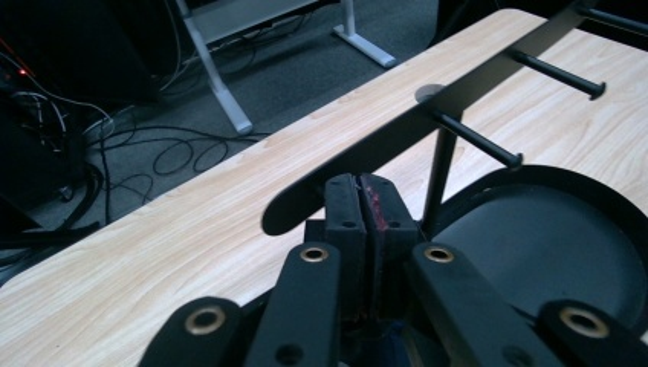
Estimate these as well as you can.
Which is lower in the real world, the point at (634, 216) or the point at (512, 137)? the point at (512, 137)
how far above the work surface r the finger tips 19.6 cm
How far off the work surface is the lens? 29.0 cm
